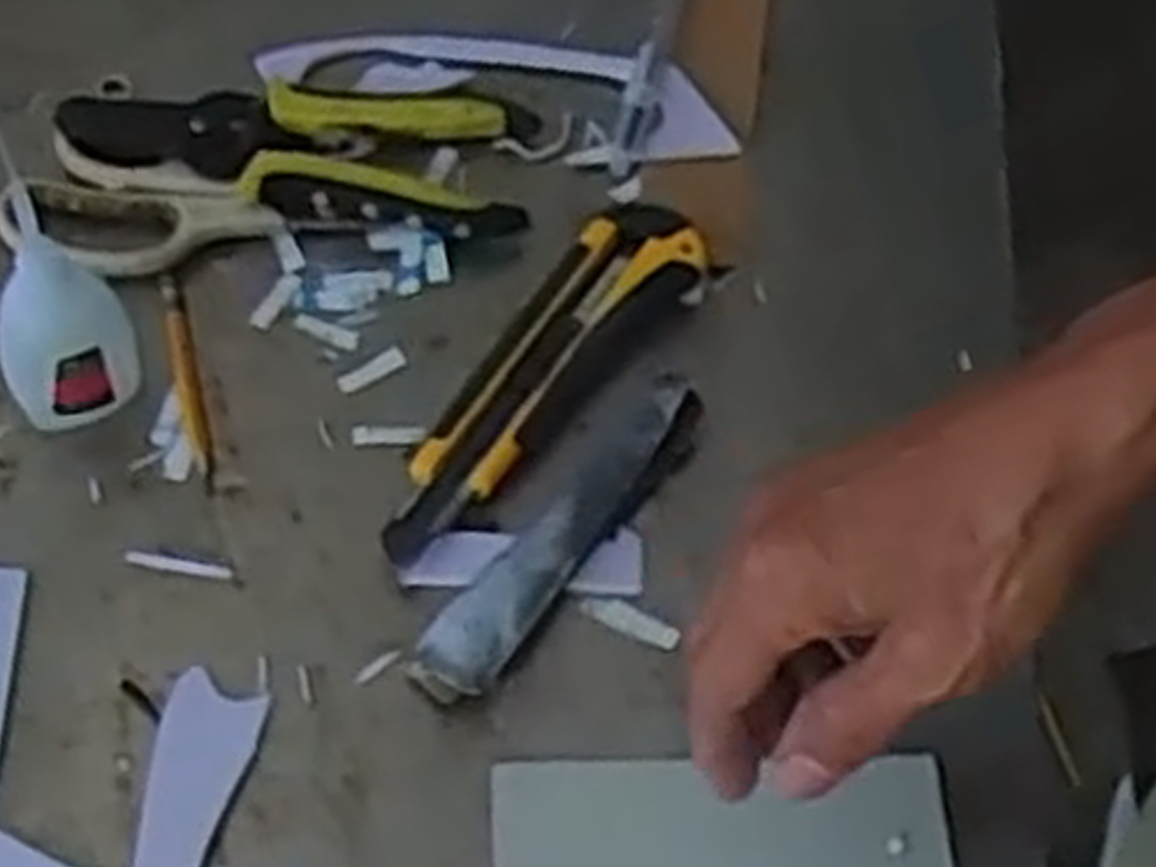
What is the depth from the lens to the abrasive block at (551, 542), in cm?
59.1
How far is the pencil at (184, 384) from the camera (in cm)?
63.1
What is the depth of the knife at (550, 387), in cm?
62.0
